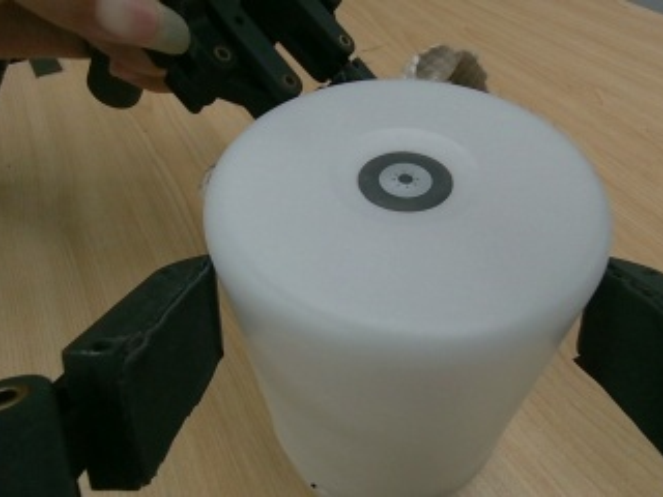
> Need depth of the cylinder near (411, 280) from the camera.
~6.9 cm
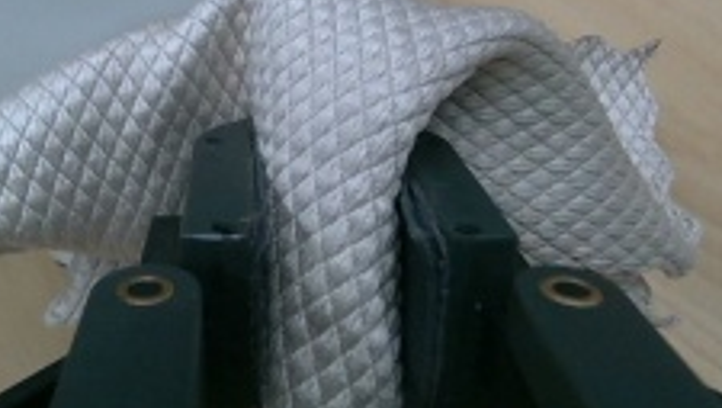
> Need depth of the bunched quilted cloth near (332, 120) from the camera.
~8.6 cm
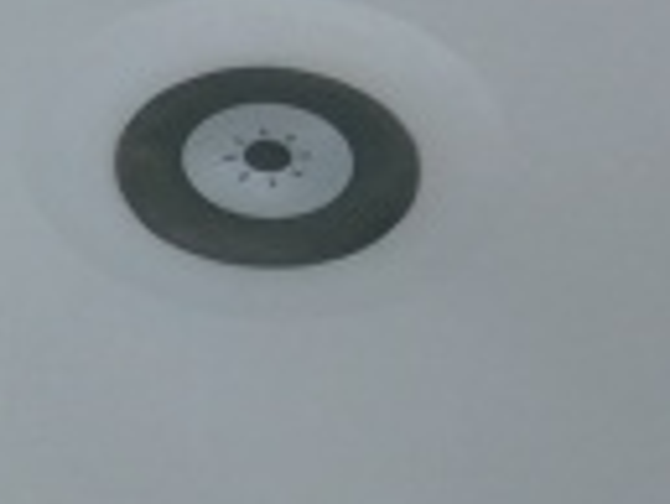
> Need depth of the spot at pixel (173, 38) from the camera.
~7.6 cm
